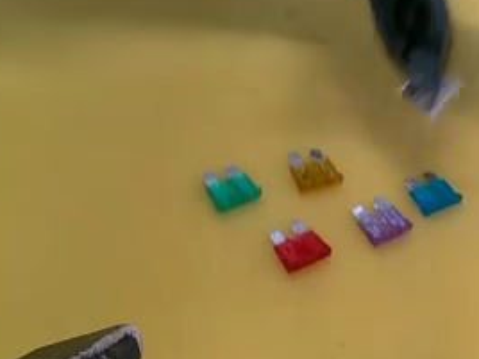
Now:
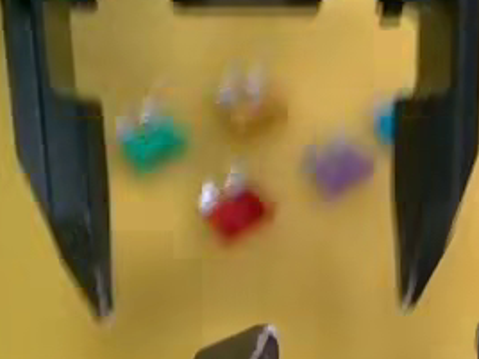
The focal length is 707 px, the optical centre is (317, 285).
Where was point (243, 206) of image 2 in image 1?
moved
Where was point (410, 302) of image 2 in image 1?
moved
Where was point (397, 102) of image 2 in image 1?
moved
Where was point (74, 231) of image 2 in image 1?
moved
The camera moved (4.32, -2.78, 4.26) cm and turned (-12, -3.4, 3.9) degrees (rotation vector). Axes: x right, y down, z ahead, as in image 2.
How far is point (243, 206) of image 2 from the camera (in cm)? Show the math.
In image 1: it moved, so can't triangulate
Depth by eye ≈ 20.8 cm
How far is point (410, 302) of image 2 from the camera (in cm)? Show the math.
In image 1: it moved, so can't triangulate
Depth by eye ≈ 16.9 cm
